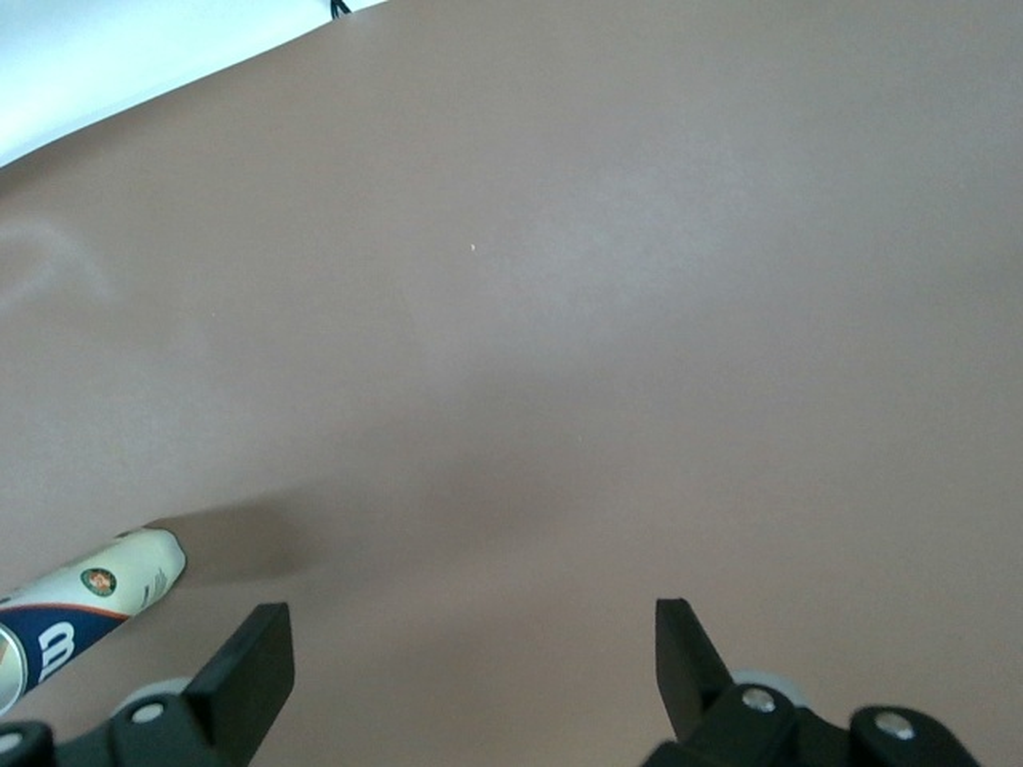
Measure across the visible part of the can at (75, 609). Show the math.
Physical size ~ 6.6 cm
Edges: (49, 574), (98, 639)
Apparent size = sqrt((98 - 49)**2 + (639 - 574)**2) = 81 px
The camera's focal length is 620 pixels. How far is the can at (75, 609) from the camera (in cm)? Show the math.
Distance = focal length * physical size / apparent size = 620 * 6.6 / 81 = 50.5 cm
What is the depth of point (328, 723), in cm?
64.5
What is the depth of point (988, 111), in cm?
55.7
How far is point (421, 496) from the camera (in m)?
0.62
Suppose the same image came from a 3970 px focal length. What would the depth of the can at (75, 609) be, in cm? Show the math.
Distance = focal length * physical size / apparent size = 3970 * 6.6 / 81 = 323.5 cm
